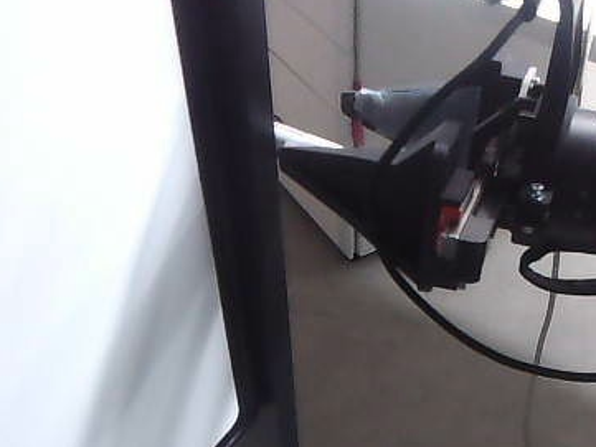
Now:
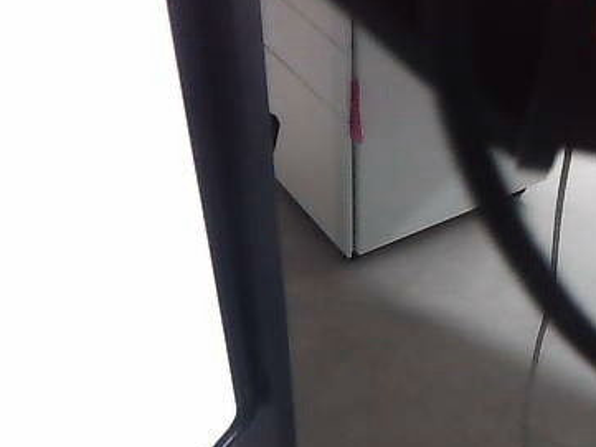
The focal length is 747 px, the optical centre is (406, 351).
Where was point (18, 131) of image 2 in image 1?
[21, 134]
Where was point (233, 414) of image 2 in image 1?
[235, 416]
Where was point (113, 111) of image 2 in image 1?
[115, 114]
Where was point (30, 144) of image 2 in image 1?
[33, 147]
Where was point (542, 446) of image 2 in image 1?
out of view
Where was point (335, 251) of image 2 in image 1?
[337, 252]
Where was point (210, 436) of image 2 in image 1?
[212, 437]
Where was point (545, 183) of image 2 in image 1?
hidden
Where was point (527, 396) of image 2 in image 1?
[528, 397]
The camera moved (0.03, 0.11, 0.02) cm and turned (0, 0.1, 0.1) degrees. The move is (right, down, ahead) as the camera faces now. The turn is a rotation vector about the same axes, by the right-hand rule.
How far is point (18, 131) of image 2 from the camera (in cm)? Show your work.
Same point in image 1: (21, 134)
Lens distortion: small
Without the rotation = (21, 134) rotated by (0, -0.1, -0.1) degrees = (19, 134)
Shift in y = 134 - 131 = 3 px, too small to triangulate
Depth by eye ≈ 23.4 cm
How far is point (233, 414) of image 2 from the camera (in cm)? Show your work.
Same point in image 1: (235, 416)
Lens distortion: small
Without the rotation = (235, 416) rotated by (0, -0.1, -0.1) degrees = (234, 416)
Shift in y = 416 - 414 = 2 px, too small to triangulate
Depth by eye ≈ 43.0 cm
